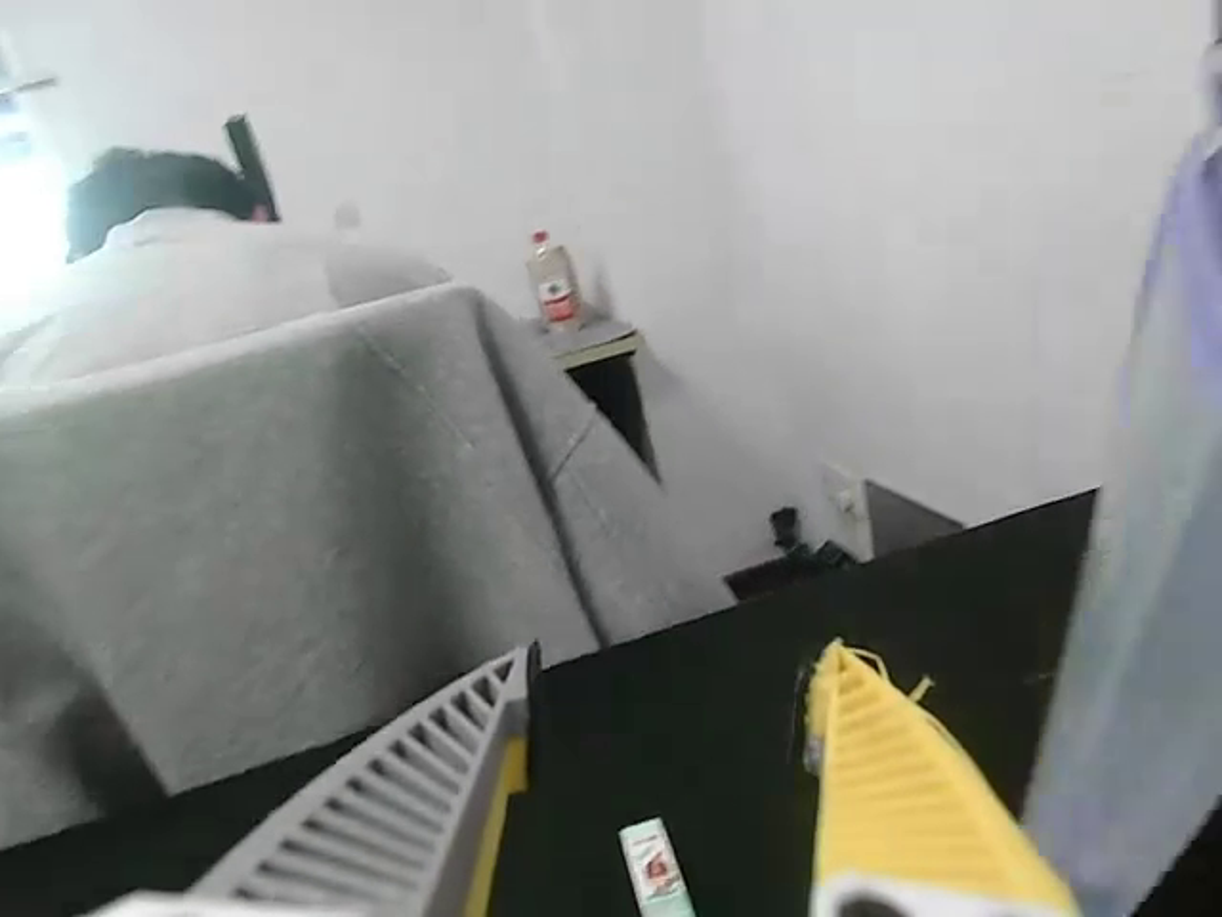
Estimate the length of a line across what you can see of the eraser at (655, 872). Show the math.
Actual size ≈ 1.9 cm
Opposite edges: (631, 881), (678, 865)
Size in pixels = √((678 - 631)² + (881 - 865)²) = 50 px
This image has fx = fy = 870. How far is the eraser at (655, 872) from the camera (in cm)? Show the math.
Distance from the camera = focal length · actual size / size in pixels = 870 · 1.9 / 50 = 33.1 cm
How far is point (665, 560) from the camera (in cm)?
59.1
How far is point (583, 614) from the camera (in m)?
0.570
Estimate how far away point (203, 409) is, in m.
0.489
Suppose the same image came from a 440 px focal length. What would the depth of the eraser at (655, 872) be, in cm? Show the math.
Distance from the camera = focal length · actual size / size in pixels = 440 · 1.9 / 50 = 16.7 cm
